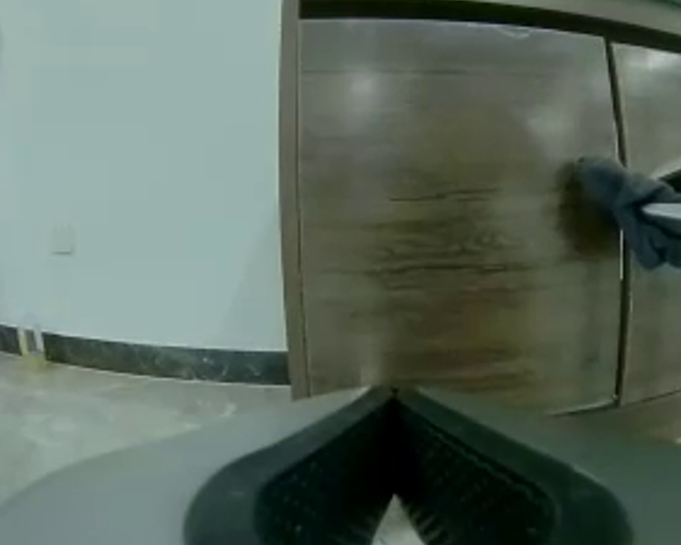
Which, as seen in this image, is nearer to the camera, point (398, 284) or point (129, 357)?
point (398, 284)

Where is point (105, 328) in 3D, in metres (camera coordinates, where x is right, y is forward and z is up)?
(-0.646, 0.947, -0.168)

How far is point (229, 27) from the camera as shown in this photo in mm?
808

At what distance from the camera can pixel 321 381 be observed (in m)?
0.380

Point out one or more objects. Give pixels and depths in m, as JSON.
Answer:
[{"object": "cloth", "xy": [631, 204], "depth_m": 0.292}, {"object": "locker", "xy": [442, 219], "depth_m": 0.352}]

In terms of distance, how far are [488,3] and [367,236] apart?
0.290 metres

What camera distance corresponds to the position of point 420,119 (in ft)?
1.105

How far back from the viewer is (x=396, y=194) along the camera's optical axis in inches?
13.75

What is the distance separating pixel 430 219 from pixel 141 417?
78.0 centimetres

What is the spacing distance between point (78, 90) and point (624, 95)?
1248 millimetres

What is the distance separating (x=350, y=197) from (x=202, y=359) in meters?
0.750

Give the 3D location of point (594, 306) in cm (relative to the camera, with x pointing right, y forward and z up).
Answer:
(28.6, 36.2, -4.7)

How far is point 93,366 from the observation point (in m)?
0.966

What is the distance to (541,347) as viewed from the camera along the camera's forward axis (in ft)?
1.215

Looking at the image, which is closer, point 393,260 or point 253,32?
point 393,260

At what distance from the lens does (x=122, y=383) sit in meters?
0.910

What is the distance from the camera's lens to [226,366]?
0.930 m

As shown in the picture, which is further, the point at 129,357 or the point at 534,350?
the point at 129,357
